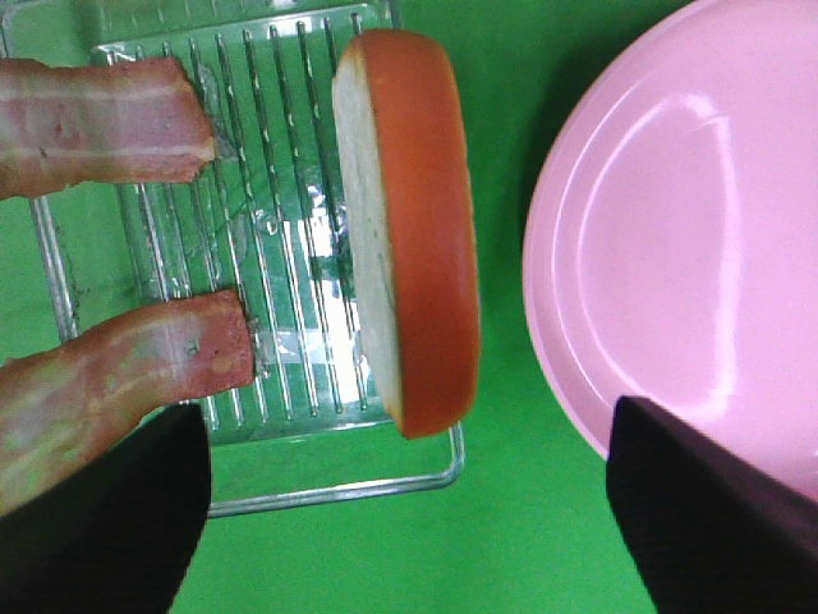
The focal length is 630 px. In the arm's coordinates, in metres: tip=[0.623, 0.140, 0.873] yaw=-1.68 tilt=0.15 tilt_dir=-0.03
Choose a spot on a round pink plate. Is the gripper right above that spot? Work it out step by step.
Round pink plate: at (671, 255)
Where the gripper would land: (405, 407)
Gap right in the picture ≈ 0.108 m
Gap up in the picture ≈ 0.015 m
Picture right, in the arm's axes = (cos(yaw), sin(yaw)) = (cos(-1.68), sin(-1.68)) = (-0.109, -0.994)
Picture up, in the arm's axes = (-sin(yaw), cos(yaw)) = (0.994, -0.109)
Move = gap right × picture right + gap up × picture up = 0.108 × (-0.109, -0.994) + 0.015 × (0.994, -0.109) = (0.003, -0.109) m
Goal = tip + move = (0.623, 0.140) + (0.003, -0.109) = (0.626, 0.031) m
Length of the move = √(0.003² + (-0.109)²) = 0.109 m
Lined up (within 0.02 m)? 0.109 ≥ 0.02, so no
